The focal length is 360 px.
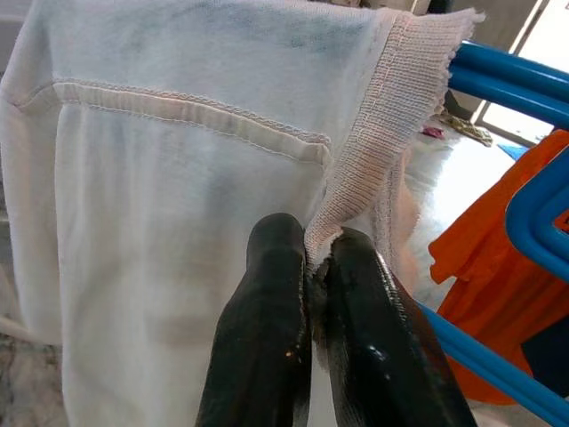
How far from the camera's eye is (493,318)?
0.76 m

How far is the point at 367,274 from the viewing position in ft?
0.22

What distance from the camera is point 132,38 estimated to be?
0.13 meters

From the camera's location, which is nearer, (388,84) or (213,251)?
(388,84)

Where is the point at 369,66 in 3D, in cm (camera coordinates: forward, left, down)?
(8.1, -1.8, -3.3)

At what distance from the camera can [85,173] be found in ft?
0.55

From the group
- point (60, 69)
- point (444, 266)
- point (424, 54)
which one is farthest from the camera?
point (444, 266)

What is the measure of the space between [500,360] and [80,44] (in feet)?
0.71

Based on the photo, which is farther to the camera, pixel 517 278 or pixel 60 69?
pixel 517 278

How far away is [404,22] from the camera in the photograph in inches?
3.05

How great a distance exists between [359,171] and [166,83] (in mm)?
80

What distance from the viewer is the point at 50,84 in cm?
16.5

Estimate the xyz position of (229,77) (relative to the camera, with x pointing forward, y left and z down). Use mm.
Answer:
(112, 18, -42)

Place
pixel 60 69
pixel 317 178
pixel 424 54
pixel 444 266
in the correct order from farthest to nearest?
pixel 444 266
pixel 60 69
pixel 317 178
pixel 424 54

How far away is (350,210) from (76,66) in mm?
141

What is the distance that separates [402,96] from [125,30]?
11.0 centimetres

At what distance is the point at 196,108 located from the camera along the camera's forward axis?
0.12 meters

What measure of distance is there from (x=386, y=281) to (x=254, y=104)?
0.227 feet

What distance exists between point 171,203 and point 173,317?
4.9 cm

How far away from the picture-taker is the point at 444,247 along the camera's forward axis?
0.71 m

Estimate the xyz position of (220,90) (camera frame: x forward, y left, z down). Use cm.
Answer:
(11.4, 2.2, -3.9)

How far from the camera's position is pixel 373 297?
0.06 m

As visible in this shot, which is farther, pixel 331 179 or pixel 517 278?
pixel 517 278
